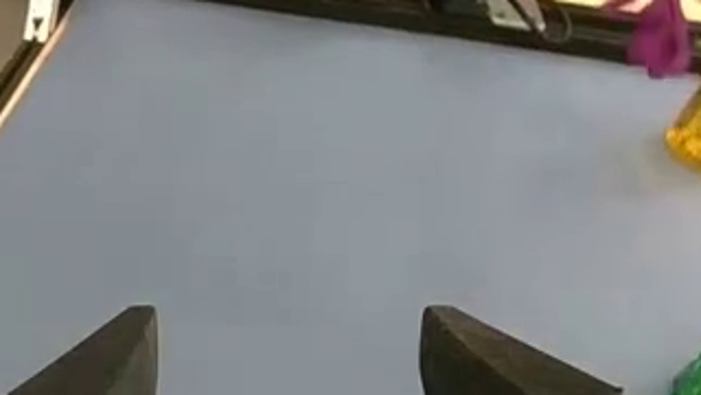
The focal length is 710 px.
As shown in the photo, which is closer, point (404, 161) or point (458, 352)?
point (458, 352)

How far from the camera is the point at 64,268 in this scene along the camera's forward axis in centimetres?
42.2

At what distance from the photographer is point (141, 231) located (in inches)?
17.96

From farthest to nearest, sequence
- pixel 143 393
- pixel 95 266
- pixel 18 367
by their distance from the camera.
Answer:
pixel 95 266 > pixel 18 367 > pixel 143 393

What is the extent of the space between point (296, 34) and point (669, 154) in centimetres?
33.7

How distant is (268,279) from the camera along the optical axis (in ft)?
1.47

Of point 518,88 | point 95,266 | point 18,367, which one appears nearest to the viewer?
point 18,367

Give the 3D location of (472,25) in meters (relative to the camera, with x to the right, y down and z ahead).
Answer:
(0.113, -0.165, 0.716)

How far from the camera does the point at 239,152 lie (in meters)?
0.53

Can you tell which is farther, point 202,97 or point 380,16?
point 380,16

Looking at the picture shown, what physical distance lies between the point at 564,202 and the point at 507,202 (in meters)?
0.04

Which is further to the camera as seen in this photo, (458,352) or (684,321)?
(684,321)

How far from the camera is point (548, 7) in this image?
73.8cm

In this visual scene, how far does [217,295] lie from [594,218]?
0.29m

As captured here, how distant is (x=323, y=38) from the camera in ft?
2.23

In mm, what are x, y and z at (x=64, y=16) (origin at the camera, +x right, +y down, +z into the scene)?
(-267, -170, 638)

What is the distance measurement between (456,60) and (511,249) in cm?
24.4

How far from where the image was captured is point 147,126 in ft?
1.77

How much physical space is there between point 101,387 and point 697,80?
765 mm

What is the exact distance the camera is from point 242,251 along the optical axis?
1.514 feet

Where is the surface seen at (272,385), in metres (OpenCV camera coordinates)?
(-0.044, 0.104, 0.391)

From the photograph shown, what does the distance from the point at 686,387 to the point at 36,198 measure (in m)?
0.41

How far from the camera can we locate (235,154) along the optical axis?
1.749 feet
